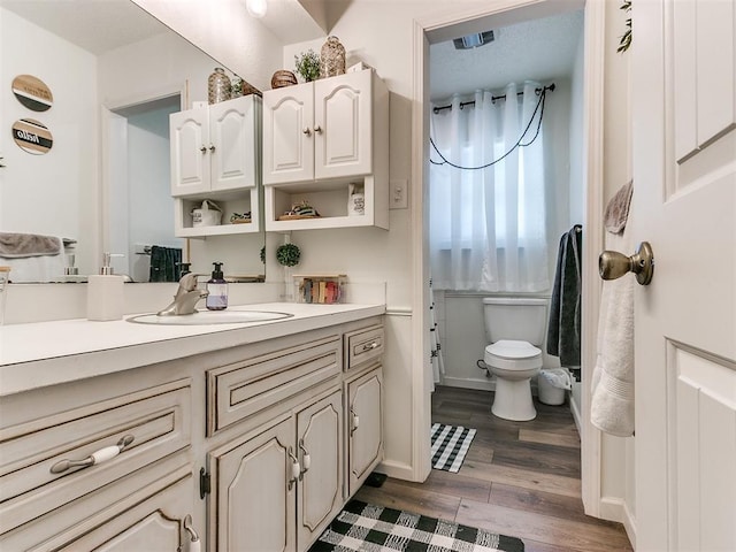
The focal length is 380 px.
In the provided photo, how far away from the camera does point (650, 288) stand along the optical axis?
55 centimetres

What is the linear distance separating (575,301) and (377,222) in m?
1.23

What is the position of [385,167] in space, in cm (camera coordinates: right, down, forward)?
(8, -50, 176)

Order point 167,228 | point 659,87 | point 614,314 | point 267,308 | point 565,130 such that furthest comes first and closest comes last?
point 565,130 > point 267,308 > point 167,228 > point 614,314 > point 659,87

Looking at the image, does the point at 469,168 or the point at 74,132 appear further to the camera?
the point at 469,168

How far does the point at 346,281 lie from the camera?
1.90m

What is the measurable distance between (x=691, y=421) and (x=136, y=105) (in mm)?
1557

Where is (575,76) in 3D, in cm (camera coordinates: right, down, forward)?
(137, -132, 252)

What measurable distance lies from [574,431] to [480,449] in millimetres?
673

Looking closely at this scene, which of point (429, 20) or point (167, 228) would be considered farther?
point (429, 20)

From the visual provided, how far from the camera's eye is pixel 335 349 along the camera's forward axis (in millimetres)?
1341

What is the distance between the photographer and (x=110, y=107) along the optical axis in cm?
116

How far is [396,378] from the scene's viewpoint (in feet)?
5.89

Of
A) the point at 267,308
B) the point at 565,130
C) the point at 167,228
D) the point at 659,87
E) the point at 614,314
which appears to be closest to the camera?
the point at 659,87

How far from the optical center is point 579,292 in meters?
2.12

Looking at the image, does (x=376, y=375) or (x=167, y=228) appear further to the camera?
(x=376, y=375)

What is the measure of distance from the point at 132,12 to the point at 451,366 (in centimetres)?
299

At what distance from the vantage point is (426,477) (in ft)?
5.84

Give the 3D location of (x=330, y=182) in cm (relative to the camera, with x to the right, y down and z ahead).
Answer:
(-17, -44, 178)

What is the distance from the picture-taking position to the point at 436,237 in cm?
323

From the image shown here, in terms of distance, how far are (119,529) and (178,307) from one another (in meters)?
0.70

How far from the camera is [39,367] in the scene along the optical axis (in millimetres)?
539

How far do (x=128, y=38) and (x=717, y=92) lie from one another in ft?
4.99
